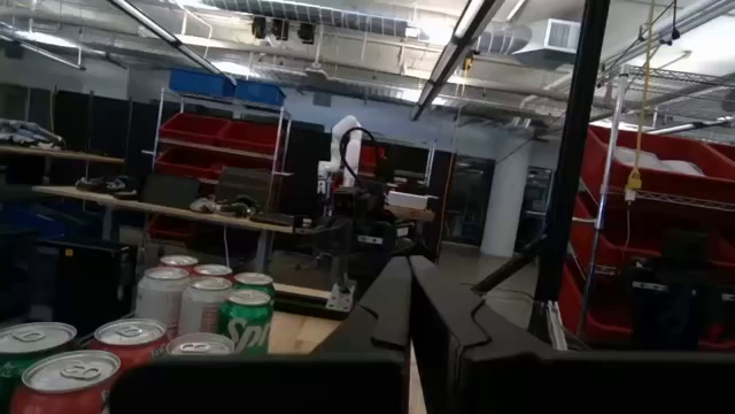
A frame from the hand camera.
To push the red can near (67, 380) toward the gripper, which side of it should your hand go on, right or left, as seen from the camera?
left
If the wrist camera were aimed at the red can near (67, 380), which way should it pan to aim at the green can near (246, 311), left or right?
right
As a diptych made by cutting this image in two, which panel omits the green can near (246, 311), left or right?
right
